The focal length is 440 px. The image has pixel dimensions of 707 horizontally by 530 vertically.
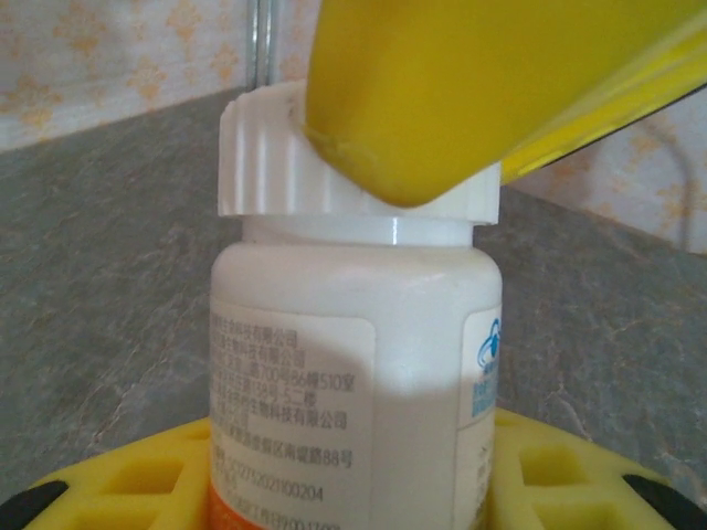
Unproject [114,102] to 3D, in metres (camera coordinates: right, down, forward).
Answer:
(-0.279, -0.195, 0.513)

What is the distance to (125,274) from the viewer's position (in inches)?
12.65

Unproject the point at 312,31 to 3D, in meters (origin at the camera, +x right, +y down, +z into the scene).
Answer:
(-0.054, -0.348, 0.641)

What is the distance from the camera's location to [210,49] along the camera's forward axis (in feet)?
2.00

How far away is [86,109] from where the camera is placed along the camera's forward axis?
0.49 meters

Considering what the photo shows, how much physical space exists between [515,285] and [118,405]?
1.055 ft

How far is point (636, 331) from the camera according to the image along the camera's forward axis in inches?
14.44

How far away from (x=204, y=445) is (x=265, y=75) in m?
0.72

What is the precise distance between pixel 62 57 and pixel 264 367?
534 mm

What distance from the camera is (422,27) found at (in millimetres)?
40

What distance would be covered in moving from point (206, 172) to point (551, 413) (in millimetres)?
386

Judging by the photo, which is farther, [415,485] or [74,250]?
[74,250]

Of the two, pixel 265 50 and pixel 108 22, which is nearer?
pixel 108 22

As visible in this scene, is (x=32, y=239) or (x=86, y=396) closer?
(x=86, y=396)

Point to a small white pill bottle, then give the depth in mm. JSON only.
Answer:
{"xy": [354, 366], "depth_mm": 51}

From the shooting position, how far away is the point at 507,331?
340mm

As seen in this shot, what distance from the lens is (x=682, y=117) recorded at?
0.49 meters

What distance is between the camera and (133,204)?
391mm
